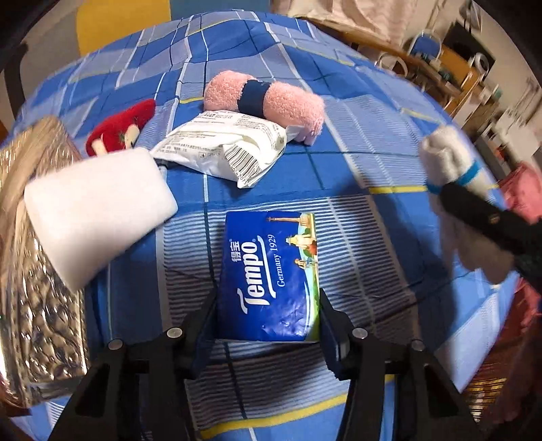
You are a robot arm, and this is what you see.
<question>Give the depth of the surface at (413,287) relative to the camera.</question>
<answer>Close to 5.6 inches.</answer>
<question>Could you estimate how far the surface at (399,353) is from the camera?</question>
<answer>About 2.5 inches from the camera.</answer>
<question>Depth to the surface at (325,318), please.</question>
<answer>It's about 3.6 inches away.</answer>
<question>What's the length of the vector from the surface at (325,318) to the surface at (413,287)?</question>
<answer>~4.3 inches</answer>
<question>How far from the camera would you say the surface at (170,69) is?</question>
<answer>The camera is 9.8 inches from the surface at (170,69).</answer>
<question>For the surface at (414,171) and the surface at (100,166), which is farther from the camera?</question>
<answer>The surface at (414,171) is further.</answer>
